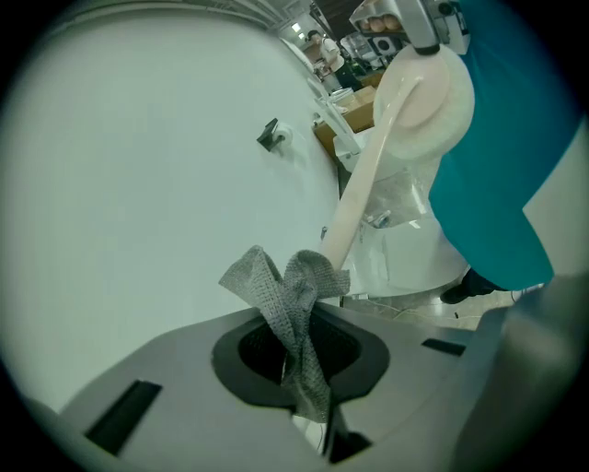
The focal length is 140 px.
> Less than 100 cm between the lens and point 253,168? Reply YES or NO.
YES
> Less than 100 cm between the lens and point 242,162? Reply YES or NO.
YES
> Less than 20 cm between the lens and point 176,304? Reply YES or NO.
NO
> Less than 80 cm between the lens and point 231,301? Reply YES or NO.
YES
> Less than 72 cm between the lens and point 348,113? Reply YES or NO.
NO
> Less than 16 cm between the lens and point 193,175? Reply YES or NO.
NO
